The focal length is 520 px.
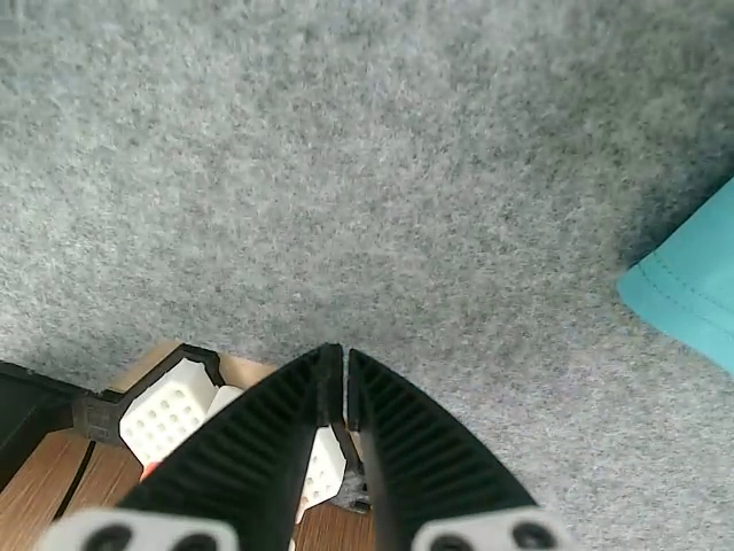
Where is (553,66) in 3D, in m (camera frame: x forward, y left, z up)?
(0.152, -0.051, 0.061)

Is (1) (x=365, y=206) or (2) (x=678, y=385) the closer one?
(1) (x=365, y=206)

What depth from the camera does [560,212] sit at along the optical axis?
17.7cm

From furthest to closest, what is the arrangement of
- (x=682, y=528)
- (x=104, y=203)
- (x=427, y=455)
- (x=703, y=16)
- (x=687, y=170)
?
(x=682, y=528) > (x=104, y=203) > (x=687, y=170) > (x=703, y=16) > (x=427, y=455)

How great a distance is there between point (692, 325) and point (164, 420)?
21.7cm

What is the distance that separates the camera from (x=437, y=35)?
15.1 cm

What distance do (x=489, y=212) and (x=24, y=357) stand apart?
0.23m

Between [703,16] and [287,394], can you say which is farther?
[703,16]

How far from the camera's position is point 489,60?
0.15 metres

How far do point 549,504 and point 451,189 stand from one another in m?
0.18

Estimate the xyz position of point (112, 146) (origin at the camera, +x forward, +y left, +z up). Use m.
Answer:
(0.183, 0.093, 0.046)

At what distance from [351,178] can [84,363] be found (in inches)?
6.59

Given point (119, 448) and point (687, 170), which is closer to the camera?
point (687, 170)

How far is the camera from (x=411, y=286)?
20.1 cm

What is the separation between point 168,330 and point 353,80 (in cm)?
13.7

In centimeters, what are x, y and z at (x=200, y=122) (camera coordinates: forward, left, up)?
(17.4, 6.0, 5.2)

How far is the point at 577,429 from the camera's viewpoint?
23.5cm

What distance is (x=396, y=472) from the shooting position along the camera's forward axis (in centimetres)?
9.2

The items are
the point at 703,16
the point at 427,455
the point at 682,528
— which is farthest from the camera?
the point at 682,528

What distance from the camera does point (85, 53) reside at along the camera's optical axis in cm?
16.5

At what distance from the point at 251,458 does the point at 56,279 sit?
0.17 m

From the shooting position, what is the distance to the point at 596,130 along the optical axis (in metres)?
0.16

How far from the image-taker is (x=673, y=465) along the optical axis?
24.0 centimetres
